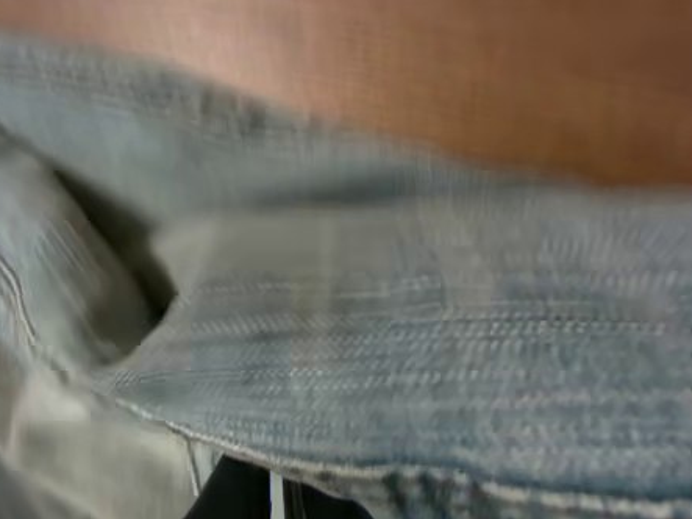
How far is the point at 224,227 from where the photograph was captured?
0.483ft

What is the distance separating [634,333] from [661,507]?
38 mm

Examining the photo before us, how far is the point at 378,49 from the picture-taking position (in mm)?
124

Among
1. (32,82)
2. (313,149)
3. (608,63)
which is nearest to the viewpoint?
(608,63)

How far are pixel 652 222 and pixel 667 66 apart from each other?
0.031 metres

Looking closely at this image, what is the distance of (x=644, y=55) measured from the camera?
0.108 m

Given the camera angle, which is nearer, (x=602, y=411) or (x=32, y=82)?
(x=602, y=411)

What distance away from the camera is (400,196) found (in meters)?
0.132

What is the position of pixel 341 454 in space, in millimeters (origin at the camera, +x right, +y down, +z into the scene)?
(-2, 50, 133)

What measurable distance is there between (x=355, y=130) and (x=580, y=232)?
5.8 centimetres

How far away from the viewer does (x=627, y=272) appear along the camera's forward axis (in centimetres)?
11.8

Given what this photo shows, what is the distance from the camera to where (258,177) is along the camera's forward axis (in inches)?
5.61

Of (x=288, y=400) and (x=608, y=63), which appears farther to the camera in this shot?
(x=288, y=400)

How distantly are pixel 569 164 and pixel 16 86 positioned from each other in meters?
0.175

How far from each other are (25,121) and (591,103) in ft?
0.569

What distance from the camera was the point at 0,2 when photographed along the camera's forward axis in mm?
159

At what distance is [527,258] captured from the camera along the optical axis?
12.3 centimetres

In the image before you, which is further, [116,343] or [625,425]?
[116,343]

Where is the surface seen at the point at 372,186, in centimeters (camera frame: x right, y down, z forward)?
(0.7, -1.9, 13.4)

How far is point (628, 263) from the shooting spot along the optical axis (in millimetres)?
117

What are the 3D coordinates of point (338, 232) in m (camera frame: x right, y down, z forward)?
(-0.002, -0.007, 0.137)

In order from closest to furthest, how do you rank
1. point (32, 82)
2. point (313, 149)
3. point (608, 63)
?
point (608, 63) → point (313, 149) → point (32, 82)
